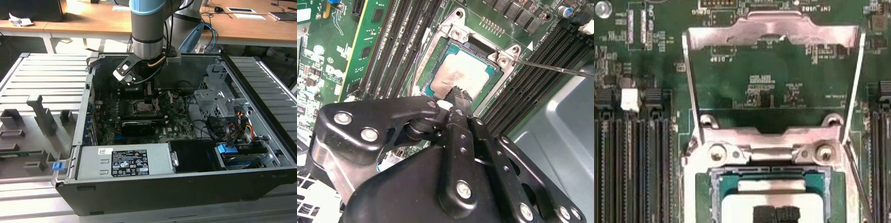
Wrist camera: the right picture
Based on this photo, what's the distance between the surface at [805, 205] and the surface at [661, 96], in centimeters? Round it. Close to 7 cm.
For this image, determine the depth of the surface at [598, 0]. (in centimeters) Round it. 19 cm.
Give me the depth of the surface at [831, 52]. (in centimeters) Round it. Close to 19 cm.
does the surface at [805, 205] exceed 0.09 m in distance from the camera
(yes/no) Yes
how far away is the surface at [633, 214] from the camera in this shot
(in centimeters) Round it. Roughly 19 cm.
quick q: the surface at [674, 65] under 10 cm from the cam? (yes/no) No
